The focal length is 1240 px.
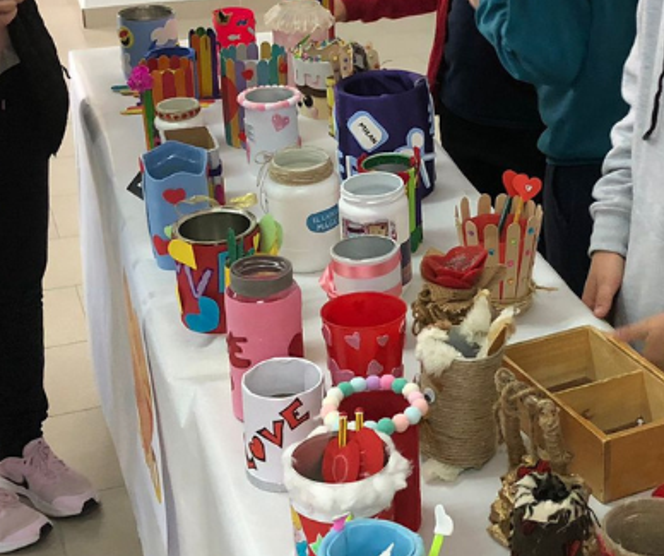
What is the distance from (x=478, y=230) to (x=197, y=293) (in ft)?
1.09

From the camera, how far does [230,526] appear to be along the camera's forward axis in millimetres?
1197

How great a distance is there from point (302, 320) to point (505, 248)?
25 cm

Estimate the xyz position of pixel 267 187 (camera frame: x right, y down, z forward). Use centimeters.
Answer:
(-8, -11, 155)

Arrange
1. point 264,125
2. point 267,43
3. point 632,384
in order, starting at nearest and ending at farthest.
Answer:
point 632,384 → point 264,125 → point 267,43

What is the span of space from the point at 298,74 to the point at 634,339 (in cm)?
86

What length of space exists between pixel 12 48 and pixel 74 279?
1.42 metres

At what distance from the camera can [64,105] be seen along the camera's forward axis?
2.15 metres

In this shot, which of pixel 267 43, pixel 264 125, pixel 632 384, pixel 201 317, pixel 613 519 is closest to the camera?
pixel 613 519

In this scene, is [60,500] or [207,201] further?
[60,500]

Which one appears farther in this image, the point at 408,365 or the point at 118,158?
the point at 118,158

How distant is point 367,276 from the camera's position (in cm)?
134

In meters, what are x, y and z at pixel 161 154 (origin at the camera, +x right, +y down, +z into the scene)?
(-0.23, -0.17, 1.71)

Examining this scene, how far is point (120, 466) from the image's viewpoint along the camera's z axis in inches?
103

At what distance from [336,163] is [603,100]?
49cm

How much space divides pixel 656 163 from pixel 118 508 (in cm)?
141

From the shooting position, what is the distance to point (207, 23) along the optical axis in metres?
5.65

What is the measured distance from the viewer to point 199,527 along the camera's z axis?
140cm

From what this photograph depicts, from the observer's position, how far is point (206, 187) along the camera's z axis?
1.65m

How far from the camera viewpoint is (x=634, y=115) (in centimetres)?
155

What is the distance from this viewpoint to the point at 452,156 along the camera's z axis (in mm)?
2314

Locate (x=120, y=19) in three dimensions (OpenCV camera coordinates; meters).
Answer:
(-0.36, -0.45, 2.19)

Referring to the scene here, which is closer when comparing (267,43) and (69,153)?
(267,43)
